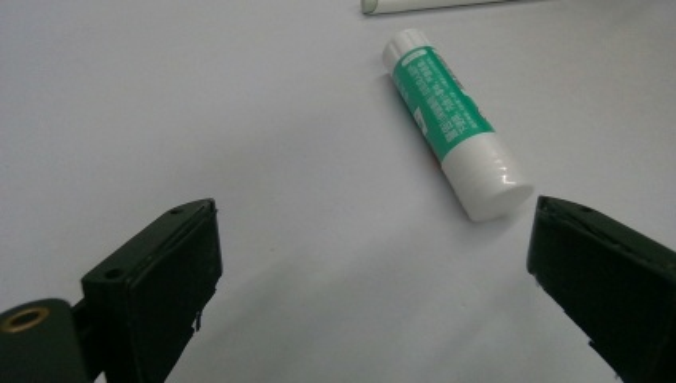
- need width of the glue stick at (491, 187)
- Approx. 2.2cm
